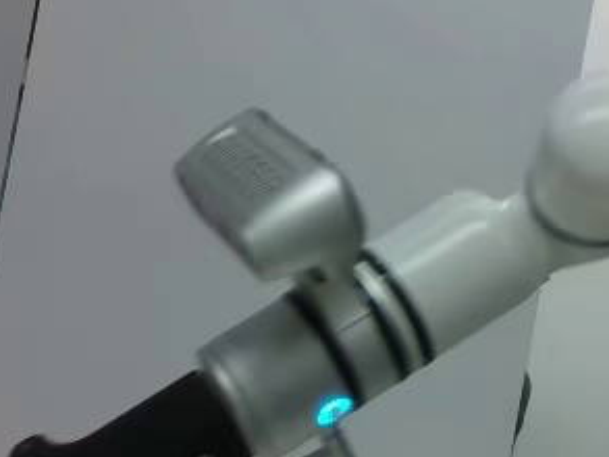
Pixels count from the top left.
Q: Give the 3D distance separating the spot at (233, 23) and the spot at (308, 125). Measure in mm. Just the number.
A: 93
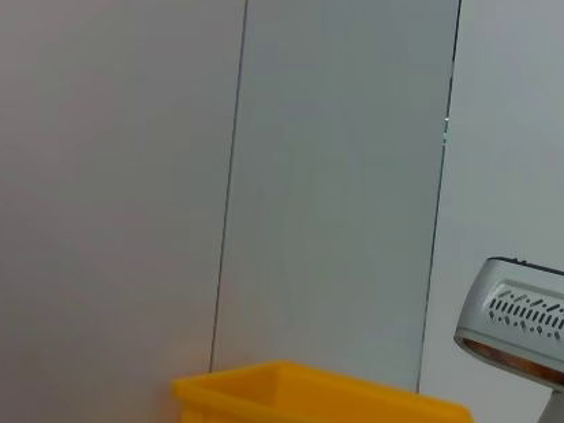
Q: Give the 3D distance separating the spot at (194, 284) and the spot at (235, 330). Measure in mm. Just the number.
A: 73
